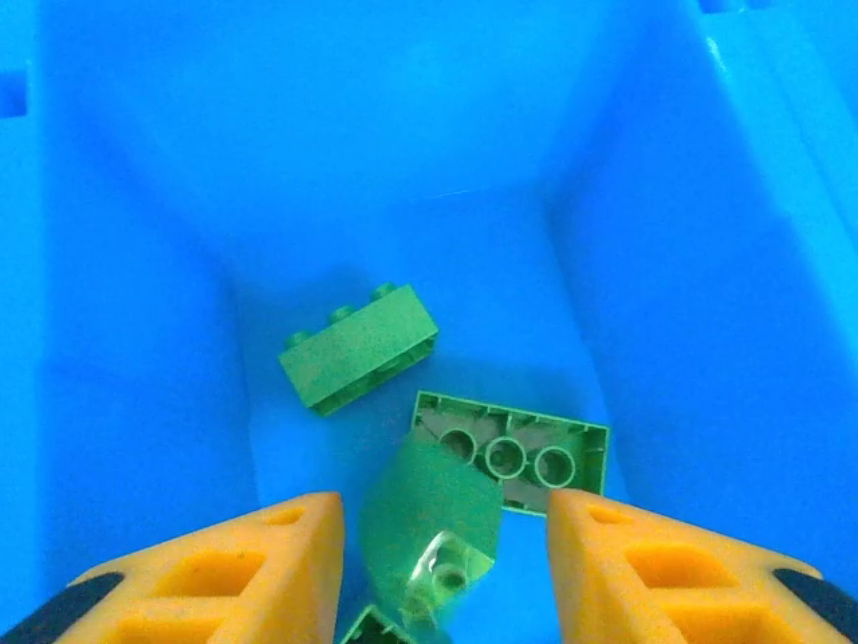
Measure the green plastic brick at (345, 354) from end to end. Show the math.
Actual size ≈ 4.6 cm
Opposite edges: (294, 384), (424, 309)
Size in the image = √((424 − 294)² + (384 − 309)²) = 150 px
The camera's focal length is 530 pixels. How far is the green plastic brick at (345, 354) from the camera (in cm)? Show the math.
Distance from the camera = focal length × actual size / size in the image = 530 × 4.6 / 150 = 16.3 cm
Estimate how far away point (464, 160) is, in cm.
18.6
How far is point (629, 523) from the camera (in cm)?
7.5
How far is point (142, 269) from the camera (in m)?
0.126
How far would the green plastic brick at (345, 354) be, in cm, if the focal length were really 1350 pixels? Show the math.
Distance from the camera = focal length × actual size / size in the image = 1350 × 4.6 / 150 = 41.4 cm
